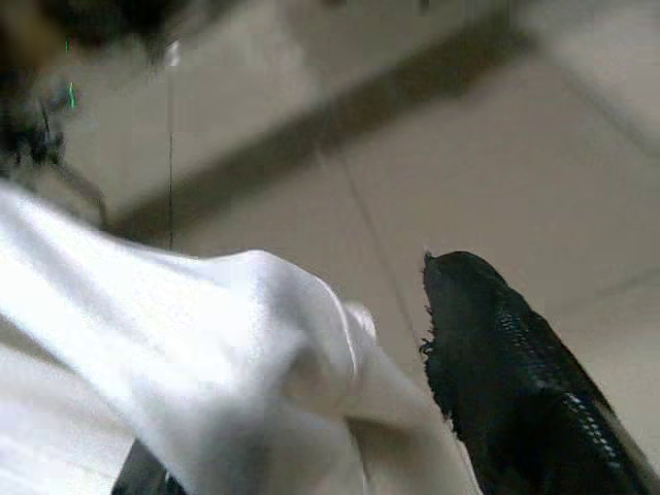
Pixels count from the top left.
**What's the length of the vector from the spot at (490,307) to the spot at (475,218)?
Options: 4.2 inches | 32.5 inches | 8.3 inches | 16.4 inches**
32.5 inches

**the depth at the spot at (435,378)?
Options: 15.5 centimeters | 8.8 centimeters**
8.8 centimeters

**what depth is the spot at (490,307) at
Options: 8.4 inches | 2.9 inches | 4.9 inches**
2.9 inches

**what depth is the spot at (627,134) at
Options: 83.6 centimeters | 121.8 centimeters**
83.6 centimeters

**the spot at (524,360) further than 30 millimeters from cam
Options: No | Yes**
Yes

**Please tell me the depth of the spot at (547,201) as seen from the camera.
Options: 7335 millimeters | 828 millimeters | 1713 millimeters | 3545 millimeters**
828 millimeters

